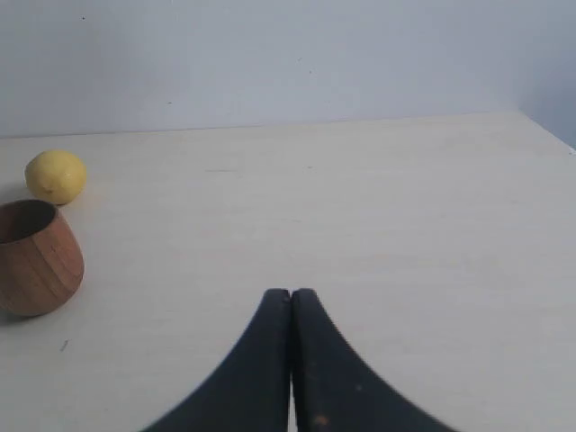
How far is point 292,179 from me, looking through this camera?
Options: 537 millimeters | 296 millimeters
537 millimeters
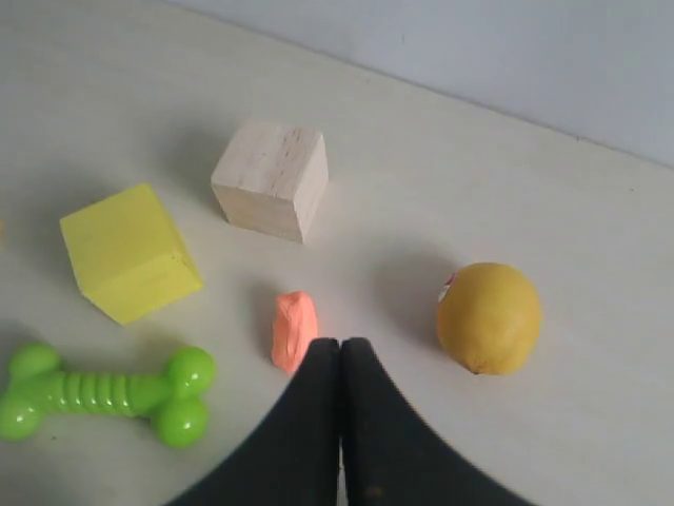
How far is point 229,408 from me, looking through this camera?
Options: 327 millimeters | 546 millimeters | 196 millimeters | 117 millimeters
327 millimeters
